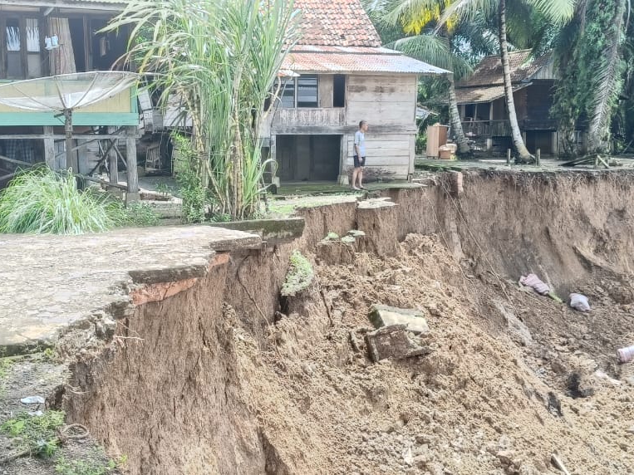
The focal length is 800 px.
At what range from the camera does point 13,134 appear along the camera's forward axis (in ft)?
46.0

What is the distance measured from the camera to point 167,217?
9962mm

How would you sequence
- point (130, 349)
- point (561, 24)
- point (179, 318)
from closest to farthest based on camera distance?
point (130, 349) < point (179, 318) < point (561, 24)

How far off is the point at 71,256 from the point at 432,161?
16066mm

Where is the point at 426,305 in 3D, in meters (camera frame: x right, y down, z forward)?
(1.61, 0.99, 11.81)

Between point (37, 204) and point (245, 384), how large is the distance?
3.21m

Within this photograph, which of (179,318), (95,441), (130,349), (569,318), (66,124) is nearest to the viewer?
(95,441)

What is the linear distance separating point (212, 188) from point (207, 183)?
102mm

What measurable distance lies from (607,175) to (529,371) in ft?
26.4

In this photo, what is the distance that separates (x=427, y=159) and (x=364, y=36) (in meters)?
4.57

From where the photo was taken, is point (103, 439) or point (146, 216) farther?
point (146, 216)

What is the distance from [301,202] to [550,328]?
18.0 ft

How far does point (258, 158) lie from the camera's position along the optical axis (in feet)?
30.4

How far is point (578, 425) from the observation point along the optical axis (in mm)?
11247

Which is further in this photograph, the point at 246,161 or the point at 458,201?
the point at 458,201

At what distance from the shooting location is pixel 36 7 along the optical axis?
13230mm

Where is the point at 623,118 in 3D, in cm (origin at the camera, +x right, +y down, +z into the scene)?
(897, -349, 2378)

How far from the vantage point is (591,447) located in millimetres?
10573

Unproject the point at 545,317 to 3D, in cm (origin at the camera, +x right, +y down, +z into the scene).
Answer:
(438, 154, 1554)

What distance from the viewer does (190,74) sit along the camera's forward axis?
345 inches

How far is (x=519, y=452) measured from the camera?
30.9 feet

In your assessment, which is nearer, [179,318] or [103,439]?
[103,439]

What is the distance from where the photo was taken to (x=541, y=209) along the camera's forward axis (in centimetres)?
1778
